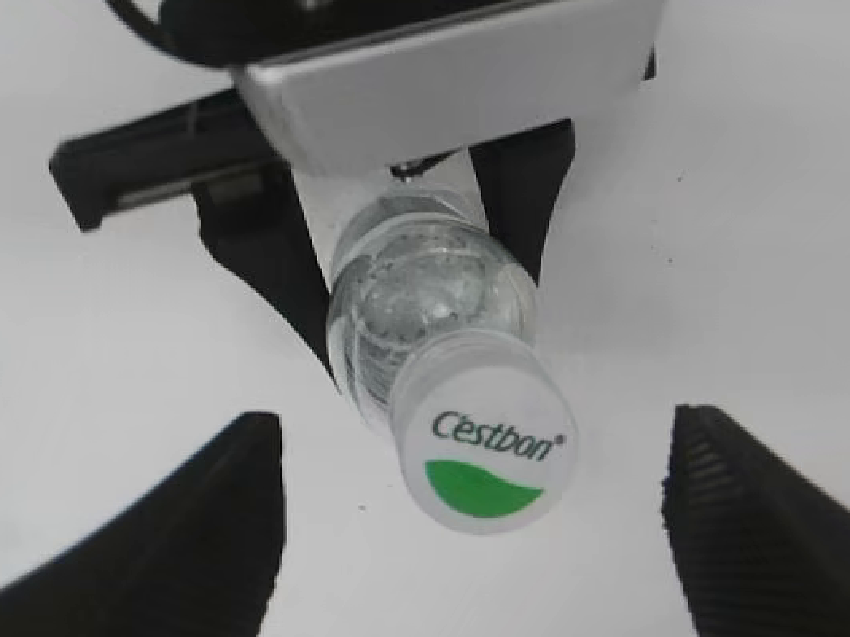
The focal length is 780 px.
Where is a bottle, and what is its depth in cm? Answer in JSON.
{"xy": [473, 461], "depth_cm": 13.3}
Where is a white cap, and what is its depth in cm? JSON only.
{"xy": [483, 429], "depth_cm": 13.2}
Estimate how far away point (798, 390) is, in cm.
34.2
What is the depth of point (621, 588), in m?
0.347
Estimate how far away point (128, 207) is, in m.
0.204
